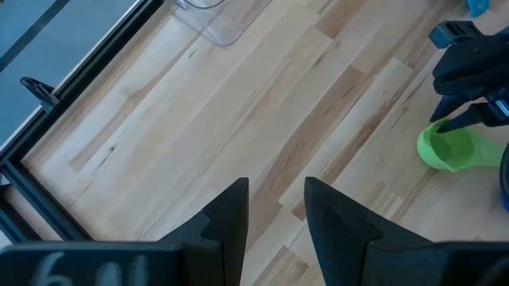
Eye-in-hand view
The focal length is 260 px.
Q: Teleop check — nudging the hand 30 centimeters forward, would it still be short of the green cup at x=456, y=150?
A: No.
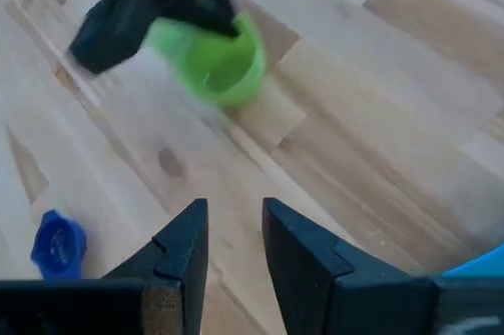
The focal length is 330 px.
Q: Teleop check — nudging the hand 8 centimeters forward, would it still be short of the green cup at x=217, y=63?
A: Yes.
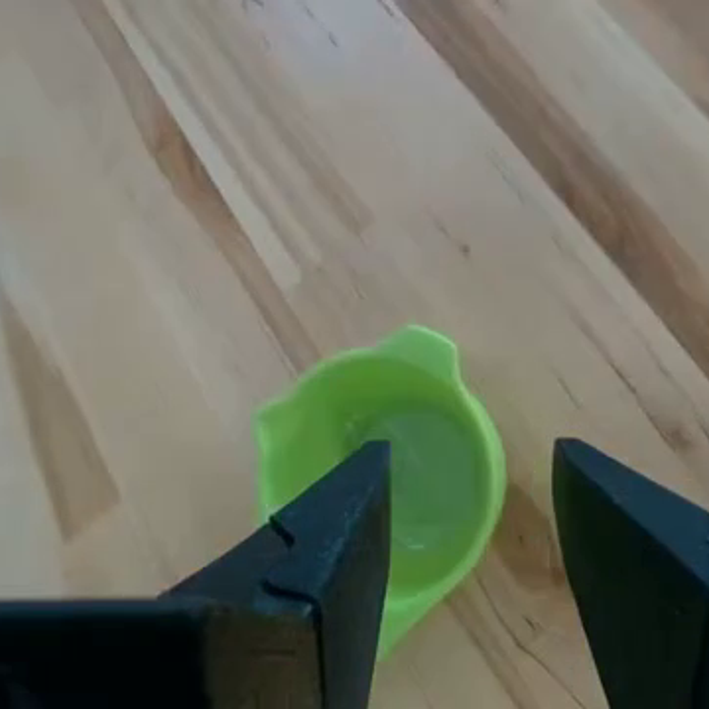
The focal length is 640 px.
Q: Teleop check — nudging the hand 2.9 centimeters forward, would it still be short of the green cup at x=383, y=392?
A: Yes.
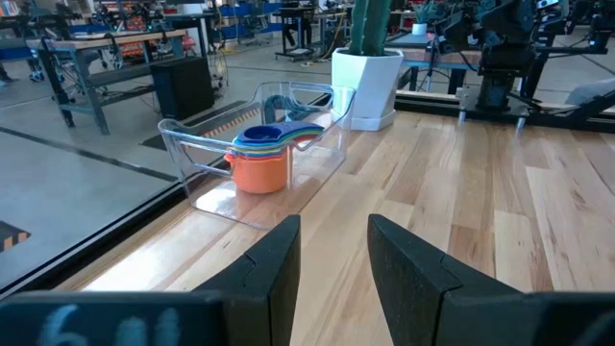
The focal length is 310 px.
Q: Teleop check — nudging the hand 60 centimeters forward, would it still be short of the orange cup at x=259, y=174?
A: No.
